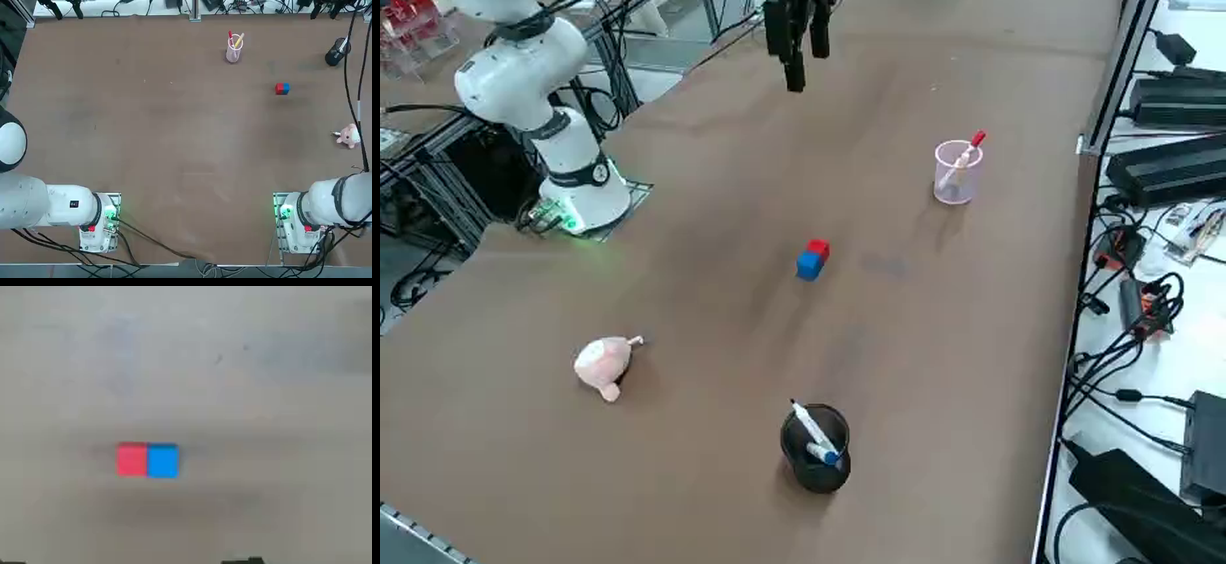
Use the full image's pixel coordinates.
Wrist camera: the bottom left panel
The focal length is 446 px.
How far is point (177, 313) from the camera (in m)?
0.526
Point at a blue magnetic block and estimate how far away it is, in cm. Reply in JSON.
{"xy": [164, 461], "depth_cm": 52.2}
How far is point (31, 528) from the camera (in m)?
0.570
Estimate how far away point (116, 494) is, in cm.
56.2
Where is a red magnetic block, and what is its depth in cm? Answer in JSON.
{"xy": [133, 461], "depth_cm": 52.2}
